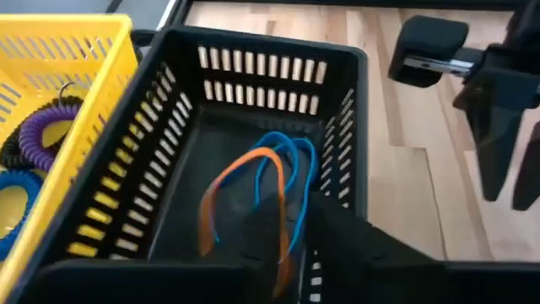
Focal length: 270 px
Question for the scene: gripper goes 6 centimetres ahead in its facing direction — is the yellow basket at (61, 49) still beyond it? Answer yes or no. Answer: Yes.
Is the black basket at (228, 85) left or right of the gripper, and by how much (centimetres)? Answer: 4.0 centimetres left.
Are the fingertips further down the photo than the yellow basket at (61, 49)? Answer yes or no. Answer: Yes.
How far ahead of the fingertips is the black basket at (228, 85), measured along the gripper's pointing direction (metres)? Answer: Approx. 0.088 metres.
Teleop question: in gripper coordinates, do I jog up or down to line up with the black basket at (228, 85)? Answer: Up.
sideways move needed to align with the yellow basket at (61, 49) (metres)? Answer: 0.148 metres left.
